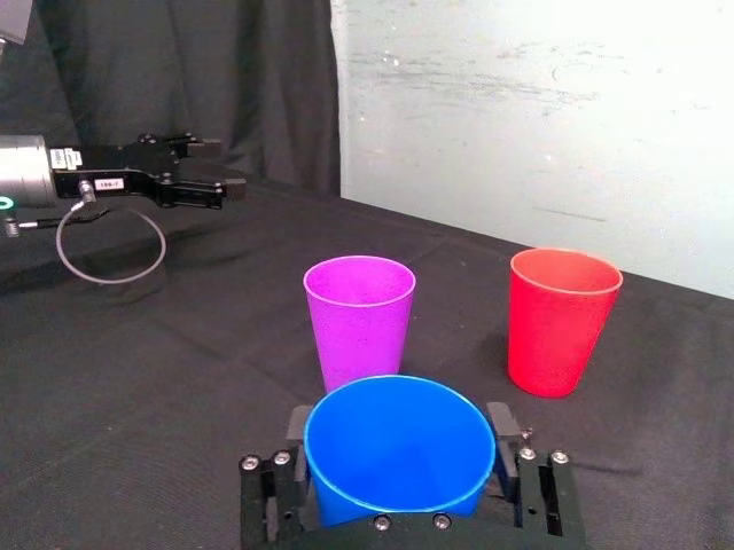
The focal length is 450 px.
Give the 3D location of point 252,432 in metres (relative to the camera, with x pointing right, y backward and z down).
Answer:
(-0.069, -0.261, 0.087)

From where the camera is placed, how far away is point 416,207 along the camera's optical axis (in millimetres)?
950

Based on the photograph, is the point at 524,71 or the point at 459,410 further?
the point at 524,71

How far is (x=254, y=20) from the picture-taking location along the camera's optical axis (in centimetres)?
83.6

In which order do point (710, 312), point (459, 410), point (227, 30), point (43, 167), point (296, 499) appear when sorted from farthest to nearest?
point (227, 30) > point (710, 312) > point (43, 167) > point (459, 410) > point (296, 499)

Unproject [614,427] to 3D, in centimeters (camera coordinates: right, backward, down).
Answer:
(14.4, -26.6, 8.7)

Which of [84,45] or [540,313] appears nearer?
[540,313]

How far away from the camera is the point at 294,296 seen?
407 mm

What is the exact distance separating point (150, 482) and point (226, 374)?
9.0 cm

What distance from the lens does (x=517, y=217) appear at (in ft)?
2.680

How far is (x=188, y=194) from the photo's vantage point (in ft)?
1.282

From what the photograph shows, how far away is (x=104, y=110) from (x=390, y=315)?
739 millimetres

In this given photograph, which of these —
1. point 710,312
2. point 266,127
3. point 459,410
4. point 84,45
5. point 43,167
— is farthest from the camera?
point 266,127

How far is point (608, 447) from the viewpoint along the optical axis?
0.832 ft

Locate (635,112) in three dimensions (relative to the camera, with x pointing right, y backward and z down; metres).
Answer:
(0.383, -0.648, -0.246)

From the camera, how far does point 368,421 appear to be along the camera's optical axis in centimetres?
18.0

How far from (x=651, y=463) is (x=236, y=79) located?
88.3cm

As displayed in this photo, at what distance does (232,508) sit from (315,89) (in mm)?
864

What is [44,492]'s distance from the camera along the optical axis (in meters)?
0.223

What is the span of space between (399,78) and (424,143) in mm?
133

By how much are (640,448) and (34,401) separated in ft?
1.197

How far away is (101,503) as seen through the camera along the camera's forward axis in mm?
218

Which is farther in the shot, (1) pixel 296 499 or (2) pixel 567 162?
(2) pixel 567 162
